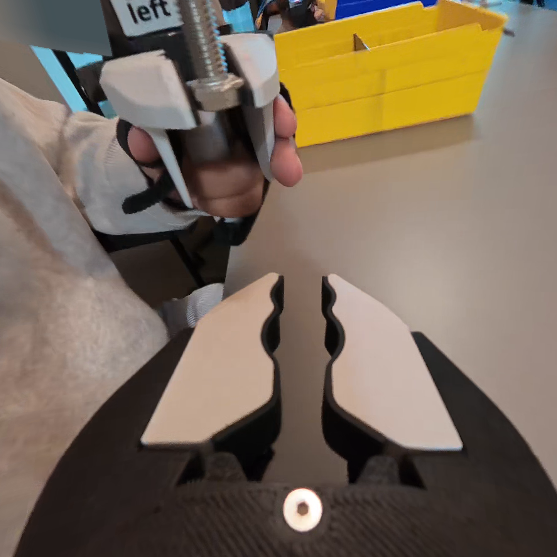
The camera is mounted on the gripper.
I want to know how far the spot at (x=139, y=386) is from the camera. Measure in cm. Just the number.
7.8
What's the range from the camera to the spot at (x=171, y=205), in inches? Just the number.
12.0
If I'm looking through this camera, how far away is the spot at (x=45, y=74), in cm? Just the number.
206.6
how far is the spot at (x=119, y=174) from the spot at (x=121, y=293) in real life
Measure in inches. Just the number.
4.4
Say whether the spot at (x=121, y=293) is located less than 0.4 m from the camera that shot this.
yes
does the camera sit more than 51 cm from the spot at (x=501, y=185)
no
